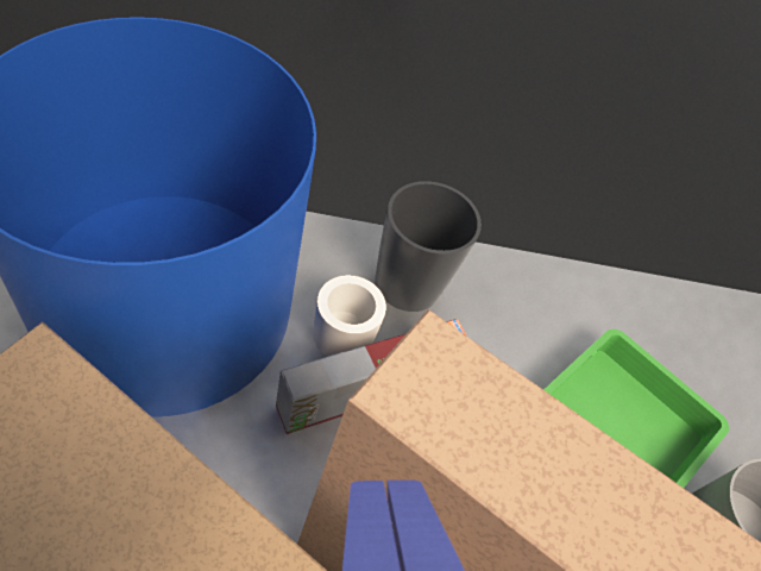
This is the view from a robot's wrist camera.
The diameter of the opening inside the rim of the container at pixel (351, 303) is 24 mm.
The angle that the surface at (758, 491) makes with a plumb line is 1°.
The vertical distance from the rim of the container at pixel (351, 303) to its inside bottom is 25 mm.
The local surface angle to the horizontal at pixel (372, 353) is 0°.
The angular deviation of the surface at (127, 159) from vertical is 0°.
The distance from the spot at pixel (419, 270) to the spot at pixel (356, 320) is 45 mm.
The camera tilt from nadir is 37°.
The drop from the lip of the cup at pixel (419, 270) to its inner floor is 53 mm.
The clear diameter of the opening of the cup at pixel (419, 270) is 42 mm.
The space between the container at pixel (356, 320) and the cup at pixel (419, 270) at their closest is 14 mm.
